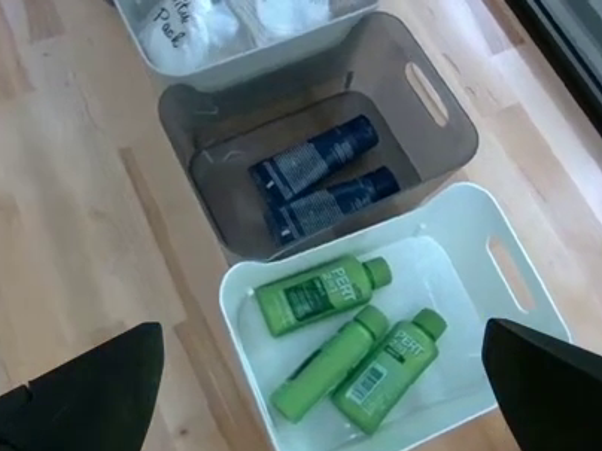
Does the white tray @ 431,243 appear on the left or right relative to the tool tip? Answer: Right
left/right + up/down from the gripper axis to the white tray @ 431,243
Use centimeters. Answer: Right 10.5 centimeters; down 6.6 centimeters
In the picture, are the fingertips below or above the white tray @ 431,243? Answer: Below
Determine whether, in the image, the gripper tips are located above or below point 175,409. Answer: Above
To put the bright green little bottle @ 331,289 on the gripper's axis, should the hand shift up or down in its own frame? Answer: Down
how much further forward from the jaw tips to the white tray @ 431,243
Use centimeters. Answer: 28.0 centimeters
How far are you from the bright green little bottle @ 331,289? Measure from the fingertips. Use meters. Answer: 0.240 meters
